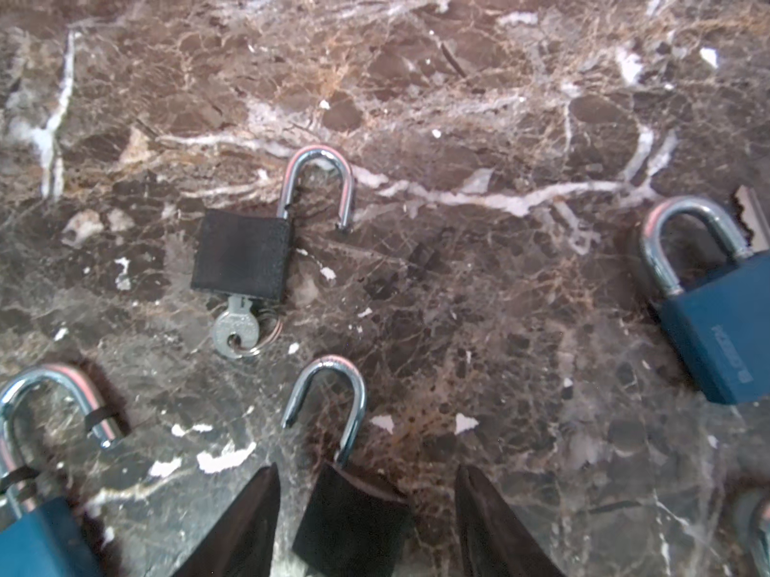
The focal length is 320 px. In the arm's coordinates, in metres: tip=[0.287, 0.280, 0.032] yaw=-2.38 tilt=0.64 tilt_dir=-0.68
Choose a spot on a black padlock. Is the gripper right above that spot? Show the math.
Black padlock: pixel (352, 525)
Where the gripper would land: (364, 472)
Offset right in the image ≈ -0.003 m
Offset up in the image ≈ -0.014 m
Image right, in the arm's axes = (cos(yaw), sin(yaw)) = (cos(-2.38), sin(-2.38)) = (-0.724, -0.690)
Image up, in the arm's axes = (-sin(yaw), cos(yaw)) = (0.690, -0.724)
Move = offset right · image right + offset up · image up = -0.003 · (-0.724, -0.690) + (-0.014) · (0.690, -0.724) = (-0.007, 0.012) m
New position = tip + move = (0.287, 0.280) + (-0.007, 0.012) = (0.280, 0.292) m
Length of the move = √((-0.007)² + 0.012²) = 0.014 m
Lined up (within 0.02 m)? 0.014 < 0.02, so yes
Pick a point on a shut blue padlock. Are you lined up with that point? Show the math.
Shut blue padlock: pixel (747, 325)
Where the gripper would land: (364, 472)
Offset right in the image ≈ 0.119 m
Offset up in the image ≈ 0.042 m
Image right, in the arm's axes = (cos(yaw), sin(yaw)) = (cos(-2.38), sin(-2.38)) = (-0.724, -0.690)
Image up, in the arm's axes = (-sin(yaw), cos(yaw)) = (0.690, -0.724)
Move = offset right · image right + offset up · image up = 0.119 · (-0.724, -0.690) + 0.042 · (0.690, -0.724) = (-0.057, -0.113) m
New position = tip + move = (0.287, 0.280) + (-0.057, -0.113) = (0.230, 0.167) m
Length of the move = √((-0.057)² + (-0.113)²) = 0.127 m
Lined up (within 0.02 m)? 0.127 ≥ 0.02, so no
